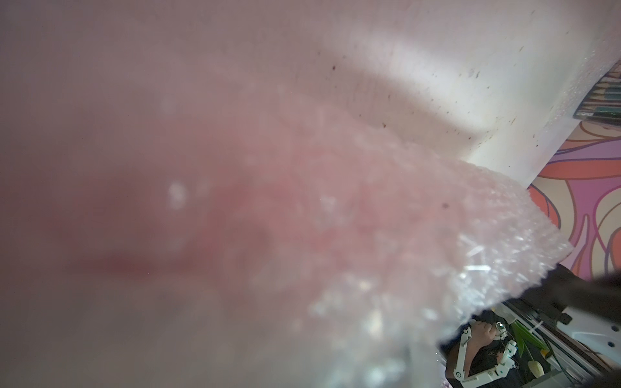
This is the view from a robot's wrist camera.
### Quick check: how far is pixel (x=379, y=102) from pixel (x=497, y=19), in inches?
3.1 in

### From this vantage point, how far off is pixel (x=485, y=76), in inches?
5.1 in

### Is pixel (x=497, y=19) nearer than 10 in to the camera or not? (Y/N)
Y

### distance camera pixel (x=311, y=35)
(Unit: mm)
62 mm

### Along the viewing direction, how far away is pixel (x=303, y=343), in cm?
7.0 cm

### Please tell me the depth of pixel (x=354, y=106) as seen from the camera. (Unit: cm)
8.5 cm

